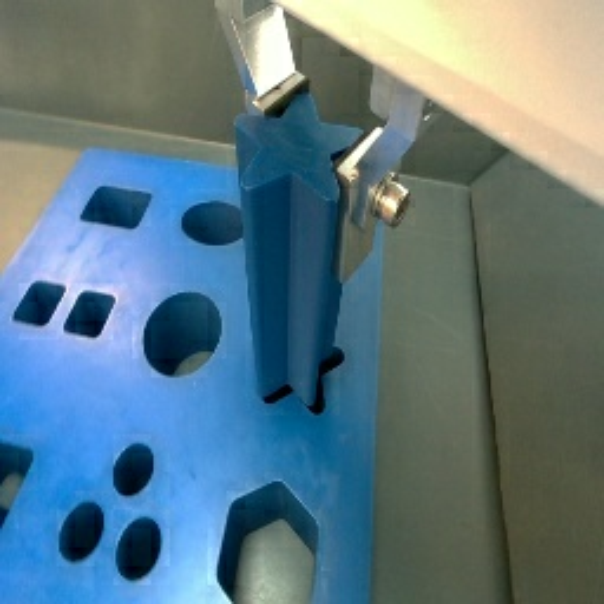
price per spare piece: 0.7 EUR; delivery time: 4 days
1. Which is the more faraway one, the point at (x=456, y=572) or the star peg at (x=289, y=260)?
The point at (x=456, y=572).
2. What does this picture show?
A gripper with metal fingers holds a tall blue star-shaped piece over a matching hole in a blue board with cutouts of various shapes.
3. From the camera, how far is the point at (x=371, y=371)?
7.6 inches.
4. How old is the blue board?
Can't tell from the photo.
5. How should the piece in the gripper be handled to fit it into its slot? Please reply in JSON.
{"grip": "hold firmly near the top", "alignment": "keep it upright and rotate until its points match the hole", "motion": "lower gently and stop if it jams"}
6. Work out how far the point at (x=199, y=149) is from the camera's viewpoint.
14.4 inches.
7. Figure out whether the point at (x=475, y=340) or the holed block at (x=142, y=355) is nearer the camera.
The holed block at (x=142, y=355).
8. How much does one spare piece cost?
One spare piece costs 0.7 EUR.
